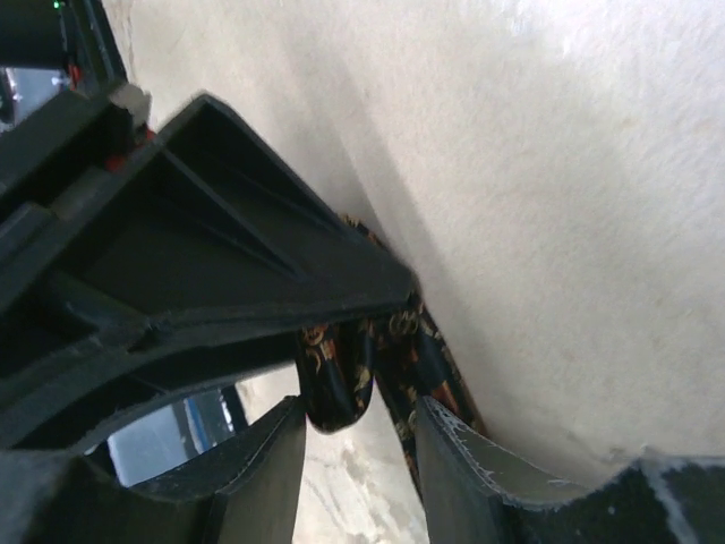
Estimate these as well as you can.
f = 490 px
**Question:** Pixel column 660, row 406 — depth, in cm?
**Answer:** 10.4

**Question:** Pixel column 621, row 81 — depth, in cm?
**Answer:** 9.8

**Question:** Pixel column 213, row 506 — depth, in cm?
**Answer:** 6.0

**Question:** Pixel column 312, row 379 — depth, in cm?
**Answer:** 15.0

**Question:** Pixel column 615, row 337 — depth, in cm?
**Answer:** 10.9

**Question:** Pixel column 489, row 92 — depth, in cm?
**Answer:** 12.3

